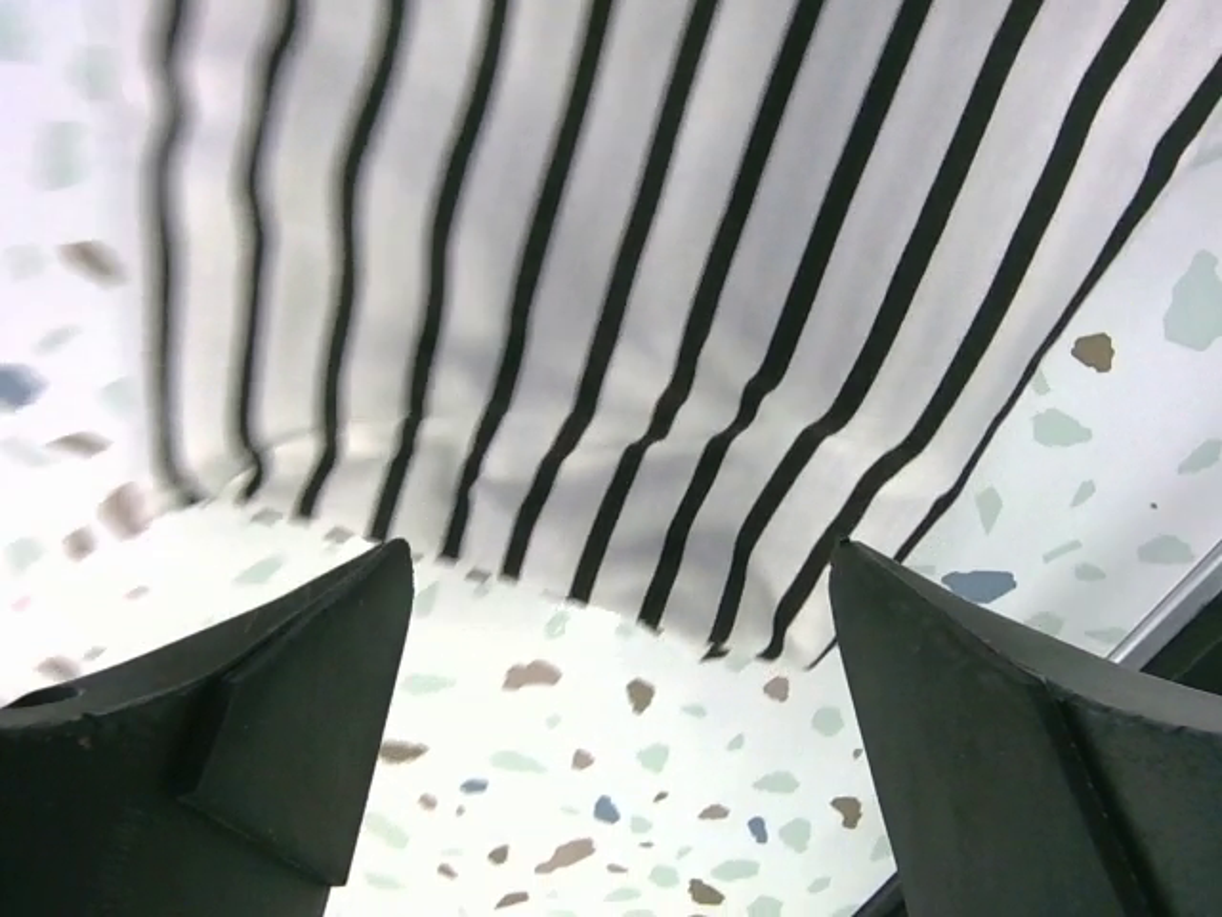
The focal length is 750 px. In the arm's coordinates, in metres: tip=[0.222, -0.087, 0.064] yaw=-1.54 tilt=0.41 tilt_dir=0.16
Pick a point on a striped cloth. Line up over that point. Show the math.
Striped cloth: at (625, 304)
Where the gripper would land: (632, 450)
Offset right in the image ≈ -0.001 m
Offset up in the image ≈ 0.039 m
Image right, in the arm's axes = (cos(yaw), sin(yaw)) = (cos(-1.54), sin(-1.54)) = (0.031, -1.000)
Image up, in the arm's axes = (-sin(yaw), cos(yaw)) = (1.000, 0.031)
Move = offset right × image right + offset up × image up = -0.001 × (0.031, -1.000) + 0.039 × (1.000, 0.031) = (0.039, 0.002) m
Goal = tip + move = (0.222, -0.087) + (0.039, 0.002) = (0.261, -0.085) m
Length of the move = √(0.039² + 0.002²) = 0.039 m
Lined up already (within 0.02 m)? 0.039 ≥ 0.02, so no
